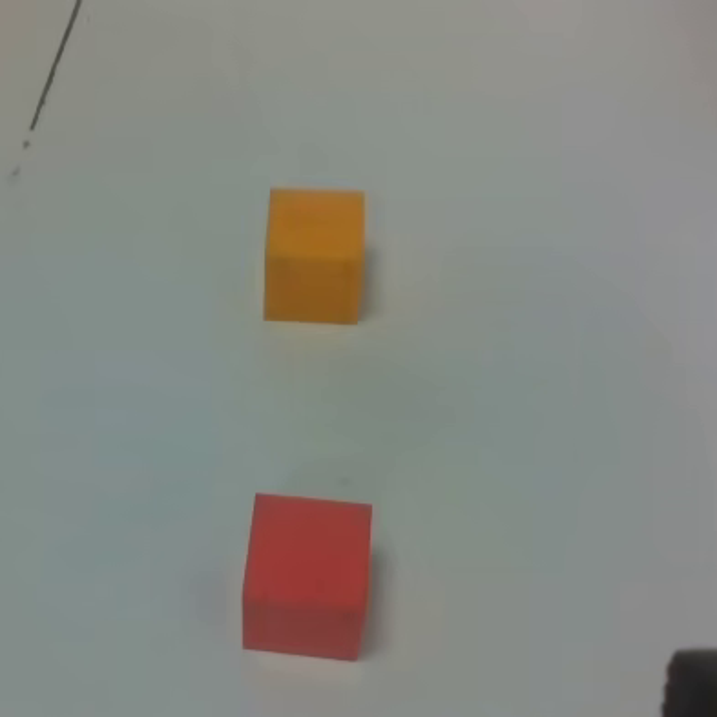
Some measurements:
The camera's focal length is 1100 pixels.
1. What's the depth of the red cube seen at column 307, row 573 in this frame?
It's about 13.1 inches away.
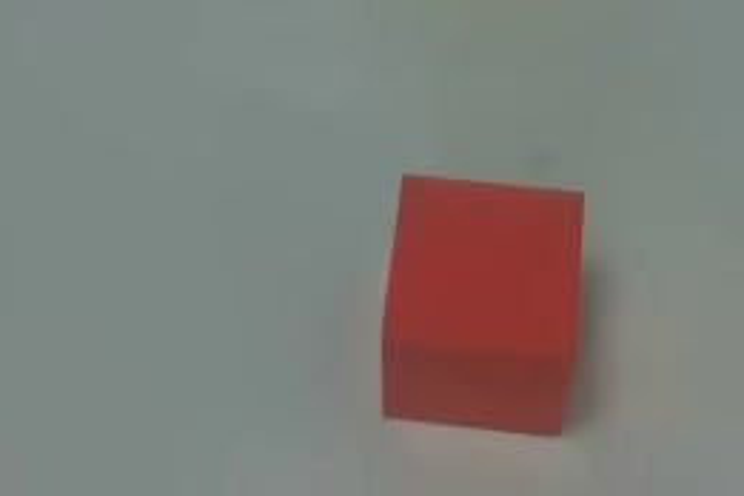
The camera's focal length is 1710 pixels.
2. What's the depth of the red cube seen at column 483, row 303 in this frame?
It's about 13.1 inches away.
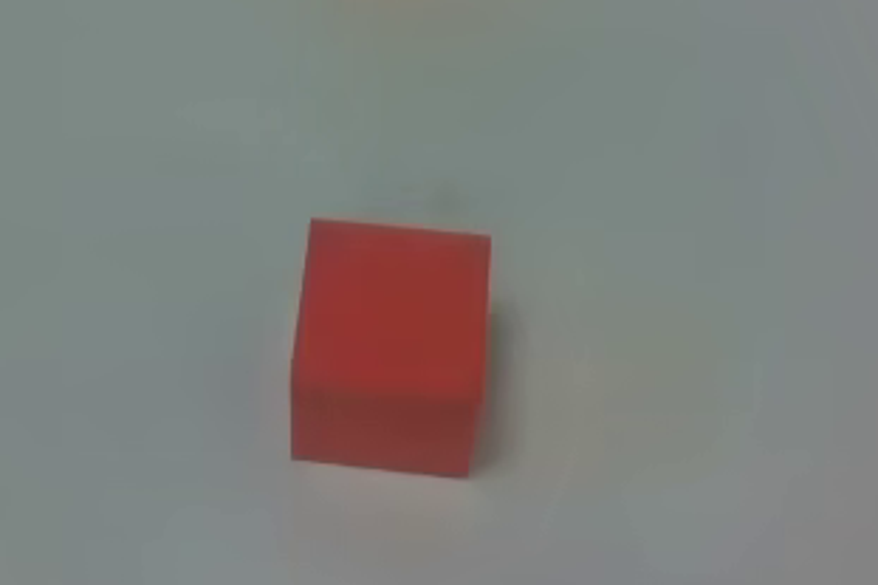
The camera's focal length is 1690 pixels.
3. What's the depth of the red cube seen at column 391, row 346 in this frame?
It's about 13.1 inches away.
